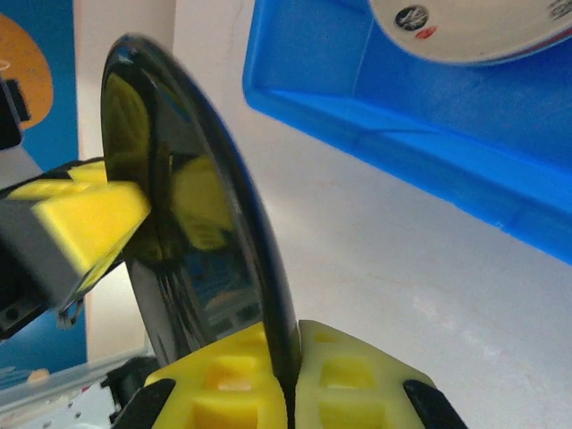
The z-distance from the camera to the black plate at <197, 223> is 14 cm.
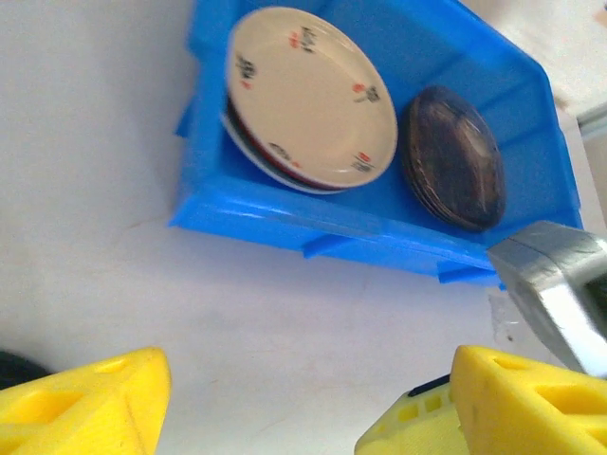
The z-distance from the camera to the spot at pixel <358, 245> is 25 cm.
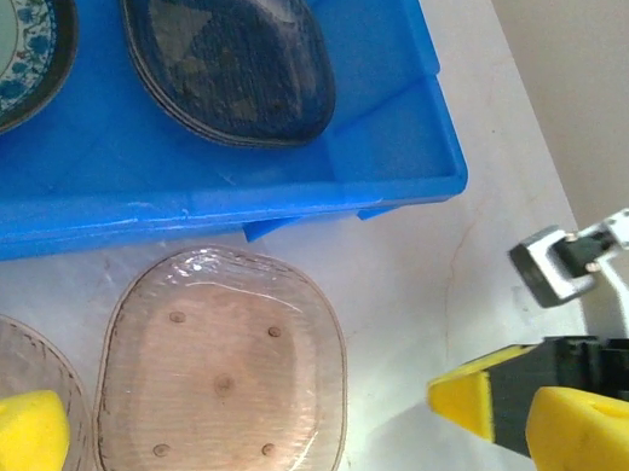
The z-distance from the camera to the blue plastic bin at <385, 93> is 31 cm.
